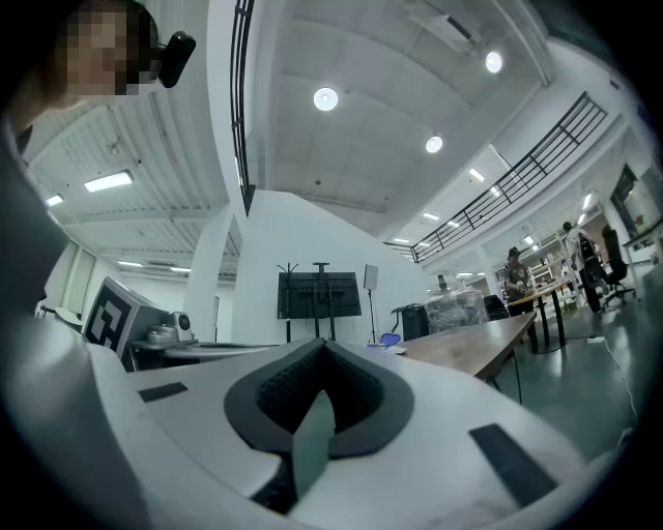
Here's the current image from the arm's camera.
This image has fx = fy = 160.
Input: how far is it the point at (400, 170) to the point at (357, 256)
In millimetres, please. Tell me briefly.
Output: The point at (400, 170) and the point at (357, 256) sit about 4055 millimetres from each other.
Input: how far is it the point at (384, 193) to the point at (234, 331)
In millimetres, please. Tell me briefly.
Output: The point at (384, 193) and the point at (234, 331) sit about 6421 millimetres from each other.
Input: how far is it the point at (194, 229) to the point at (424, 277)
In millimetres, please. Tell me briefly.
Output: The point at (194, 229) and the point at (424, 277) sit about 5000 millimetres from each other.
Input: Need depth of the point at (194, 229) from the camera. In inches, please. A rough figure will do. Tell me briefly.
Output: The point at (194, 229) sits 94 inches from the camera.
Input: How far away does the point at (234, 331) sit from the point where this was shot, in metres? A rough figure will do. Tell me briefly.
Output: From the viewpoint of this photo, the point at (234, 331) is 1.94 metres away.
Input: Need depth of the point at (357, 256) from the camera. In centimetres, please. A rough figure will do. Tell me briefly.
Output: In this image, the depth of the point at (357, 256) is roughly 300 centimetres.
